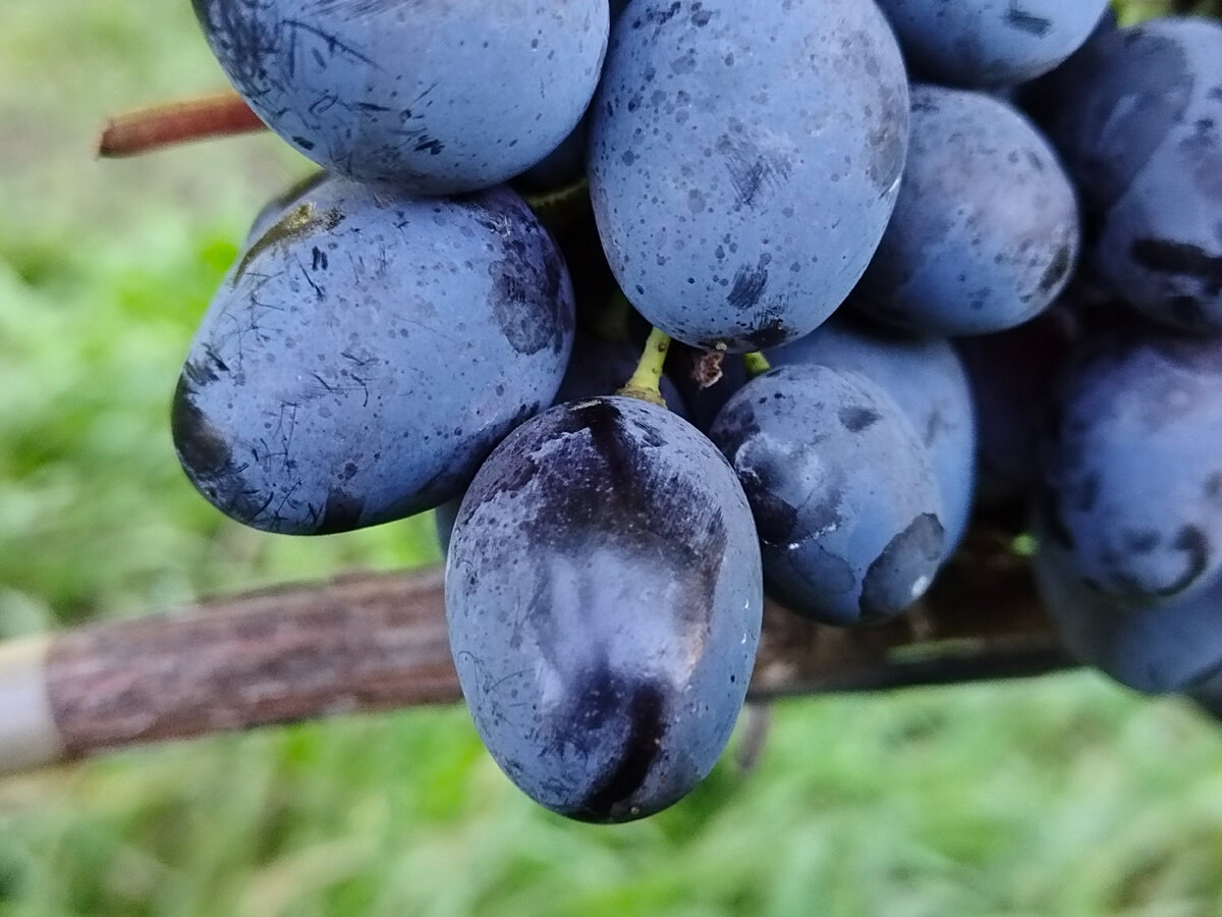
Q1. Planning a pinch grasp on the grape with rubbed spot at (604, 606): how wide is it?
A1. 1.9 cm

Q2. If I drew a straight line from the small green stem nub at (649, 369) to the grape with rubbed spot at (604, 606), how long would it be?
A2. 2.0 cm

Q3. Depth to the small green stem nub at (649, 369), please.
A3. 11.1 cm

Q4. What's the distance from my viewpoint to the grape with rubbed spot at (604, 606)?
A4. 9.8 cm

